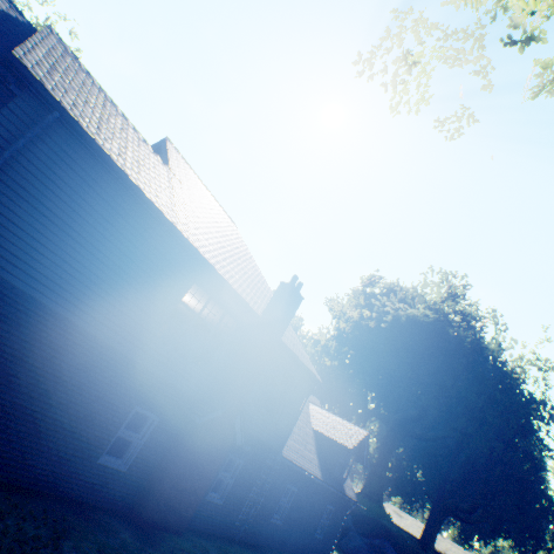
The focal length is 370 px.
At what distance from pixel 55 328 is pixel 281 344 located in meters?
8.14

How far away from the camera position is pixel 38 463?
9.04 m

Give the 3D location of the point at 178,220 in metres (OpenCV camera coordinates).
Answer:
(-2.85, -1.65, 10.71)

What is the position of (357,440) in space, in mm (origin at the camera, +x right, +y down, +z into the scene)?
(4530, 9154, 21856)

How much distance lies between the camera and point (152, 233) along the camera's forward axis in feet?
33.0

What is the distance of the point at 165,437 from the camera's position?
11.8m

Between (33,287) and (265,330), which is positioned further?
(265,330)

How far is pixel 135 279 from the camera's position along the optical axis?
9.94m

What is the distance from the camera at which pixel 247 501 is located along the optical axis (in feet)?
51.0

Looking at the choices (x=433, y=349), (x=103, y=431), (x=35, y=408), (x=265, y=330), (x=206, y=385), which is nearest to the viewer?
(x=35, y=408)

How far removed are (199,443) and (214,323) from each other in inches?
271

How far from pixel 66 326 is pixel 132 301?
1.69 m

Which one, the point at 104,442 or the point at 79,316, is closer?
the point at 79,316

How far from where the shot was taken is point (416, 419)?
4776 cm

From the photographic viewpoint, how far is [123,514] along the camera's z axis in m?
11.0

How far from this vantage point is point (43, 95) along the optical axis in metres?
7.21

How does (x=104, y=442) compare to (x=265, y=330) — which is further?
(x=265, y=330)

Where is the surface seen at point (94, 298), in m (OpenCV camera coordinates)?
(-4.50, 0.49, 9.22)

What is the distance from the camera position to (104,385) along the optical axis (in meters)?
9.92

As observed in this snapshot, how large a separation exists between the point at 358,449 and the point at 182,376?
1580cm

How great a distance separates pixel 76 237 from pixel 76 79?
4.20 metres

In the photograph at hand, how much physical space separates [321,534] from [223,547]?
396 inches

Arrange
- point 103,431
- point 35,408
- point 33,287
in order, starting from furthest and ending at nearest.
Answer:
point 103,431, point 35,408, point 33,287
